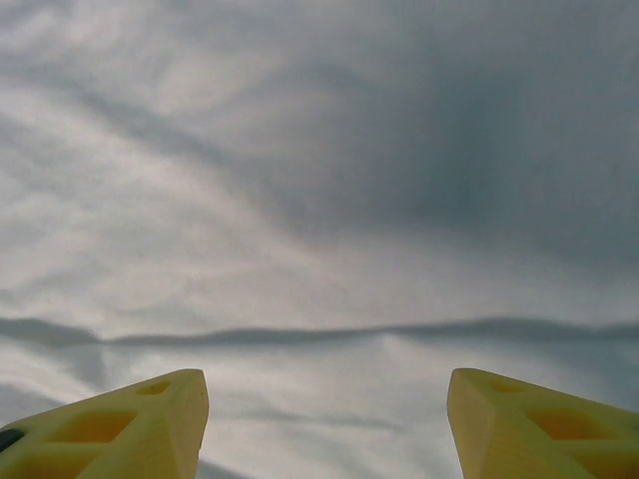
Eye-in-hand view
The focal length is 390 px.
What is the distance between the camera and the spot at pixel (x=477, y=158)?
Looking through the camera, the spot at pixel (x=477, y=158) is about 0.14m away.
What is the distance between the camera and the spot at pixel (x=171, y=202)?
Looking through the camera, the spot at pixel (x=171, y=202) is about 0.18m away.
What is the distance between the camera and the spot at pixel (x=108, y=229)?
Looking through the camera, the spot at pixel (x=108, y=229) is about 0.19m away.
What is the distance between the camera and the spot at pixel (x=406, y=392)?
Looking through the camera, the spot at pixel (x=406, y=392) is about 0.16m away.
